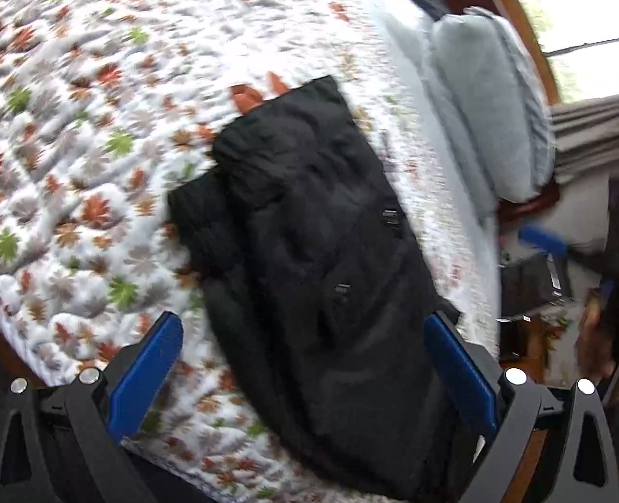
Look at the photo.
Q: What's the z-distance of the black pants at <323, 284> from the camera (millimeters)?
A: 140 mm.
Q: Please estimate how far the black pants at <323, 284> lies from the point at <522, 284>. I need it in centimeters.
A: I get 187.0 cm.
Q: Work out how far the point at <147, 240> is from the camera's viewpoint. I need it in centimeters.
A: Roughly 11.2 cm from the viewpoint.
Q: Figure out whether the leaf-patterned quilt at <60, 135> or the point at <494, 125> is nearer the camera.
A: Pretty sure it's the leaf-patterned quilt at <60, 135>.
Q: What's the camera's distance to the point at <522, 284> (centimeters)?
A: The depth is 146.6 cm.
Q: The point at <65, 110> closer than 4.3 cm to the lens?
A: nope
